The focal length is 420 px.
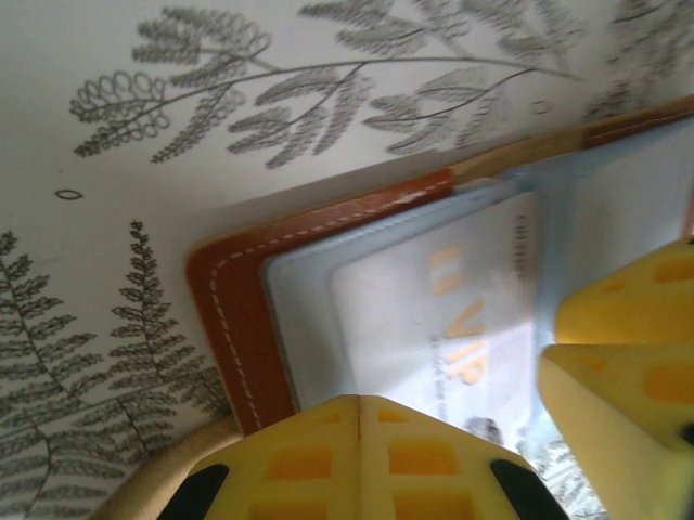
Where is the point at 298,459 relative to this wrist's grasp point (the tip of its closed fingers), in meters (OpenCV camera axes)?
(-0.011, 0.000, -0.022)

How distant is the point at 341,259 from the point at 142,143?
0.041 meters

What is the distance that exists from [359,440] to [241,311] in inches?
1.27

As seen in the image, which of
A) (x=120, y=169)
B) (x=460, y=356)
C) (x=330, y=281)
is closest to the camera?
(x=120, y=169)

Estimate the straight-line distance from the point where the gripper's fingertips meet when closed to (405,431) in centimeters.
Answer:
2.2

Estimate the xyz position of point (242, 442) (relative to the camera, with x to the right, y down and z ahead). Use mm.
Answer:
(-18, 31, 71)

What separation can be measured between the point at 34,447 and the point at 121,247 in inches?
1.62

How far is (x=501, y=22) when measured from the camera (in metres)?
0.089

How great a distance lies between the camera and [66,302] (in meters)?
0.069

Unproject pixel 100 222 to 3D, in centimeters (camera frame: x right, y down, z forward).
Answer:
(-4.0, -0.6, 6.7)

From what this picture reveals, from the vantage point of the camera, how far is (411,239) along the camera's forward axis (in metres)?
0.092

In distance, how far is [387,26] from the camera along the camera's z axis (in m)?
0.078

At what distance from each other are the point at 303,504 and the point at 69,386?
0.048 meters

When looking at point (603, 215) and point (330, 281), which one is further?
point (603, 215)

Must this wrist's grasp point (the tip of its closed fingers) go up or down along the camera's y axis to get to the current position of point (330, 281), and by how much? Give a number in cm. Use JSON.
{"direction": "up", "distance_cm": 3.0}

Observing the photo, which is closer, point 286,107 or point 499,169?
point 286,107

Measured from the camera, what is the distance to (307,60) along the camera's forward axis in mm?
73

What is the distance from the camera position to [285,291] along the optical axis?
0.271ft

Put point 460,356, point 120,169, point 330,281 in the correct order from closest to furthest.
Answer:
point 120,169 < point 330,281 < point 460,356

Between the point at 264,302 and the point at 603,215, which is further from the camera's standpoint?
the point at 603,215

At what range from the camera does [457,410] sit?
11.9 cm

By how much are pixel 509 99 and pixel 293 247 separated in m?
0.061

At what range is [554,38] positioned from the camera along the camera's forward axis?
0.097 meters

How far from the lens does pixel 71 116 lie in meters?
0.060

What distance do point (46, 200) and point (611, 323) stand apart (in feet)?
0.397

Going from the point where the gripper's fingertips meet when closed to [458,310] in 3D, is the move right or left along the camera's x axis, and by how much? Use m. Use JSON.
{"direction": "right", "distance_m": 0.025}

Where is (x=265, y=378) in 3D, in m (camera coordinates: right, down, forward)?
(-0.018, 0.025, 0.089)
